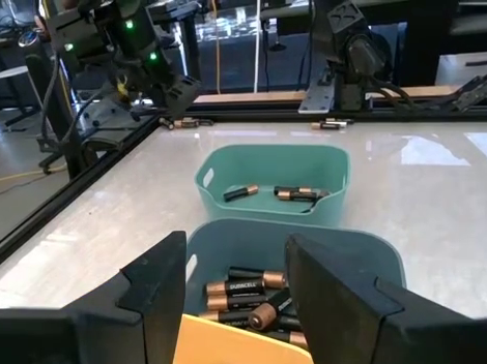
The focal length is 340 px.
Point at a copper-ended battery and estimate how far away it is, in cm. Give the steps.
Location: (220, 303)
Opposite edges: (207, 303), (263, 302)
Size in pixels = √((263 - 207)² + (303 - 302)²) = 56 px
Actual size ≈ 4.6 cm
Depth = focal length · actual size / size in pixels = 340 · 4.6 / 56 = 27.9 cm
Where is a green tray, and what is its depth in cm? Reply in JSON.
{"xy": [270, 165], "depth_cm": 41.0}
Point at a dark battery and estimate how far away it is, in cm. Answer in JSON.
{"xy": [238, 273], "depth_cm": 30.0}
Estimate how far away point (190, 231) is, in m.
0.388
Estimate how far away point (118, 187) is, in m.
0.503
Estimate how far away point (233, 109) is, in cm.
67.6
